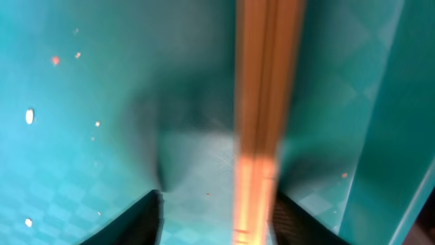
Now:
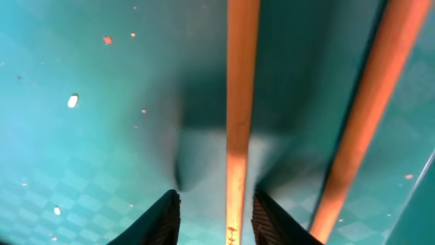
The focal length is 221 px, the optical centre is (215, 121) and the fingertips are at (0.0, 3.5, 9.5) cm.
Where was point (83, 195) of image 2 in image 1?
[51, 205]
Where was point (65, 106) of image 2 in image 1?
[22, 122]
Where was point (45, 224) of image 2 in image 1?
[19, 236]
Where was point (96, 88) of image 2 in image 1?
[53, 104]
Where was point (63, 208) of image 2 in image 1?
[34, 219]
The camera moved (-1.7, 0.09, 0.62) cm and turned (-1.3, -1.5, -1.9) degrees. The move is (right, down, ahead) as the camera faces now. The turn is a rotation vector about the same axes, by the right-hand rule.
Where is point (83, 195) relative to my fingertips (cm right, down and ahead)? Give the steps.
Same point in image 1: (51, 205)
Lens distortion: small
With the camera's turn undone = (51, 205) rotated by (1.3, 1.5, 1.9) degrees = (59, 193)
Disparity in x = 59 − 83 = -24 px
Pixels from centre = 59 − 215 = -156 px
Depth = (focal length × move right − pixels from centre × move ahead) / disparity = (221 × (-1.7) − (-156) × 0.62) / (-24) = (-375.7 − (-96.72)) / (-24) = -278.98 / (-24) = 11.6 cm
Right of the camera = (x − centre x) × depth / focal length = (83 − 215) × 11.6 / 221 = -6.9 cm
Down from the camera = (y − centre y) × depth / focal length = (195 − 121) × 11.6 / 221 = 3.9 cm
Offset = (right, down, depth) − fingertips = (-6.9, 3.9, 11.6) − (0.0, 3.5, 9.5) = (-6.9, 0.4, 2.1) cm
Between the fingers? no
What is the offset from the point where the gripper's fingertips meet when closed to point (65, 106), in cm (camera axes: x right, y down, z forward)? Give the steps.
Same point in image 1: (22, 122)
Lens distortion: small
With the camera's turn undone = (22, 122) rotated by (1.3, 1.5, 1.9) degrees = (32, 111)
Disparity in x = 32 − 65 = -33 px
Pixels from centre = 32 − 215 = -183 px
Depth = (focal length × move right − pixels from centre × move ahead) / disparity = (221 × (-1.7) − (-183) × 0.62) / (-33) = (-375.7 − (-113.46)) / (-33) = -262.24 / (-33) = 7.9 cm
Right of the camera = (x − centre x) × depth / focal length = (65 − 215) × 7.9 / 221 = -5.4 cm
Down from the camera = (y − centre y) × depth / focal length = (106 − 121) × 7.9 / 221 = -0.5 cm
Offset = (right, down, depth) − fingertips = (-5.4, -0.5, 7.9) − (0.0, 3.5, 9.5) = (-5.4, -4.0, -1.6) cm
Between the fingers? no
